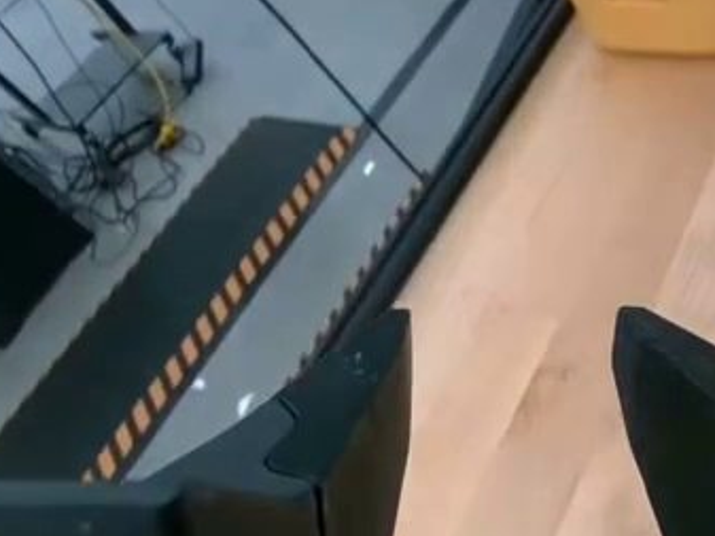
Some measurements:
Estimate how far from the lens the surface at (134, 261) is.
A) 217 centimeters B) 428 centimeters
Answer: A) 217 centimeters
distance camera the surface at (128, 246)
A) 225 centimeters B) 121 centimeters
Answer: A) 225 centimeters
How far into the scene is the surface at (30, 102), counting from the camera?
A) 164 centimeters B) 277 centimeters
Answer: B) 277 centimeters
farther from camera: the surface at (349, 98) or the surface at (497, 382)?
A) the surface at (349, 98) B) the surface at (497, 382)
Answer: A) the surface at (349, 98)
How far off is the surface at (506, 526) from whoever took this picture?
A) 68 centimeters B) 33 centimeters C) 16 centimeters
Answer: B) 33 centimeters
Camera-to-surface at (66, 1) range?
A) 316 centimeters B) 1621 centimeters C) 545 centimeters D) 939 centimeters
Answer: A) 316 centimeters
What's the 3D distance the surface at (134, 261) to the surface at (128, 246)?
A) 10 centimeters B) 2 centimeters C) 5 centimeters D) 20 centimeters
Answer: A) 10 centimeters
